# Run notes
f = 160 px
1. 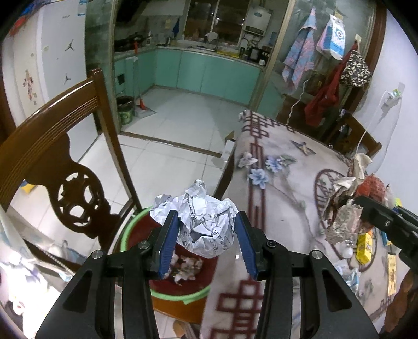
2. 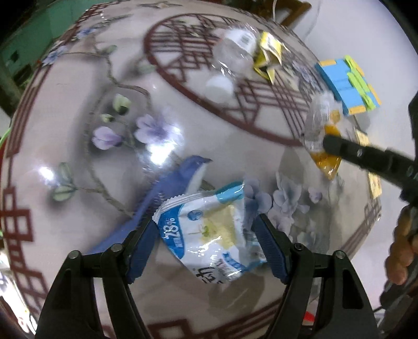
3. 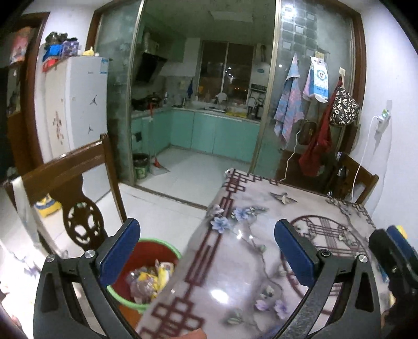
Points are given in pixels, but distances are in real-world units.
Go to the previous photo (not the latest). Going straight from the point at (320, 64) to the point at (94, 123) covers 0.6 m.
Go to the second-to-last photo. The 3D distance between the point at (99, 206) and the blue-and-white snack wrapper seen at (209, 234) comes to 0.1 m.
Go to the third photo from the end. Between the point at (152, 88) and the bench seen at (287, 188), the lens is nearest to the bench seen at (287, 188).
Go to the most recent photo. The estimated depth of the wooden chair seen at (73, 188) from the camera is 0.4 m.
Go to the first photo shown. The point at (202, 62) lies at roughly 2.0 m from the camera.
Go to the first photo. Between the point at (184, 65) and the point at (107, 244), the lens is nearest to the point at (107, 244).
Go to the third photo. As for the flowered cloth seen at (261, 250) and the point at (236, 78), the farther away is the point at (236, 78).
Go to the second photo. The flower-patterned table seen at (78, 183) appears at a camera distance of 0.1 m.
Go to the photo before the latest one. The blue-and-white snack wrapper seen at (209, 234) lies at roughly 0.1 m from the camera.
